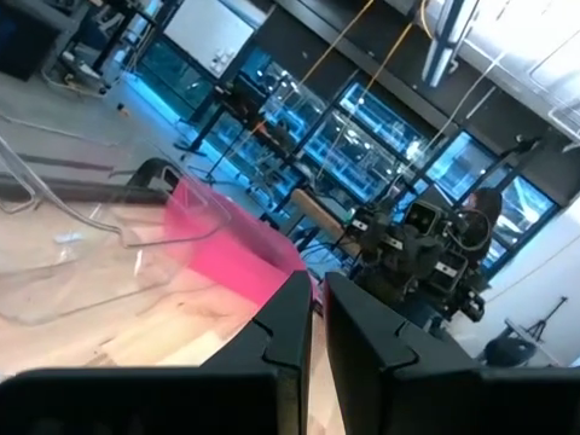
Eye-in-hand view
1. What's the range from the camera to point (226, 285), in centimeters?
About 56.5 cm.
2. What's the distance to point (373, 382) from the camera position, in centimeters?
About 6.4 cm.
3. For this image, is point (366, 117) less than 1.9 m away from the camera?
No.
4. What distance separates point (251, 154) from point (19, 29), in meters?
About 2.223 m.
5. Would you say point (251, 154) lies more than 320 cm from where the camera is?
Yes.
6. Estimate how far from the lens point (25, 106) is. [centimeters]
About 260.9 cm.
